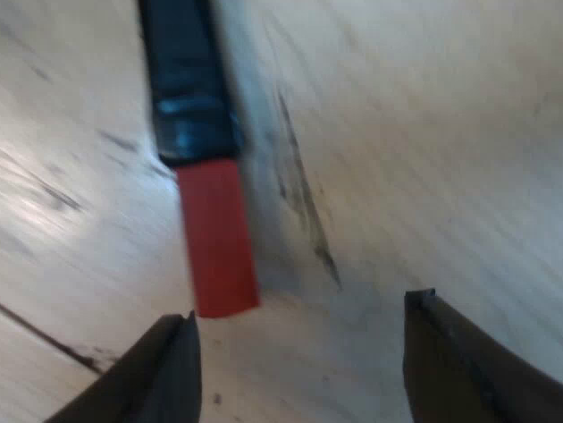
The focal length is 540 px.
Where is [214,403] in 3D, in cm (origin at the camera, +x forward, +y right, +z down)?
(20.0, -2.5, 7.1)

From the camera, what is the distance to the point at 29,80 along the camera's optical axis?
0.596ft

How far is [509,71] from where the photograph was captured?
0.190 metres

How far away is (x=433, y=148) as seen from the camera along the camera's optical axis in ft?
0.632

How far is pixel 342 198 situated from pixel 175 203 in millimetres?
59

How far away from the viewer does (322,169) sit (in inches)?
7.54

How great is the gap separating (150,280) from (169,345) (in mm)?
94

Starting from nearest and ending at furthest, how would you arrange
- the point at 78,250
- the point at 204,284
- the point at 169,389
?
the point at 169,389 < the point at 204,284 < the point at 78,250

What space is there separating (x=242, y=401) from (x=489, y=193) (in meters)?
0.117

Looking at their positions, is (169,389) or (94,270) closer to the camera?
(169,389)

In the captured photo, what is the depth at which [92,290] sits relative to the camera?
192 millimetres

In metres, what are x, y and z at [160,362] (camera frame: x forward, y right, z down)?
(0.095, -0.021, 0.026)

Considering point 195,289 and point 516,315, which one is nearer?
point 195,289

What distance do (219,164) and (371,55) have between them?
0.219ft

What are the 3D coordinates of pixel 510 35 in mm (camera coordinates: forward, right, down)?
(188, 78, -60)

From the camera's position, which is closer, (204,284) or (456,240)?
(204,284)

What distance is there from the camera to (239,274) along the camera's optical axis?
0.170m

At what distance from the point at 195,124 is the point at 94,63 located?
49 mm

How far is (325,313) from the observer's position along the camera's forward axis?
0.199 metres

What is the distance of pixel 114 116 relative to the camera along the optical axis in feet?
0.607

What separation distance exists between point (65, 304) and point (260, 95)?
0.099m

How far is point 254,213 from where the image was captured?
19.2 centimetres

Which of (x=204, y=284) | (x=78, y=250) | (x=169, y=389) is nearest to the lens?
(x=169, y=389)
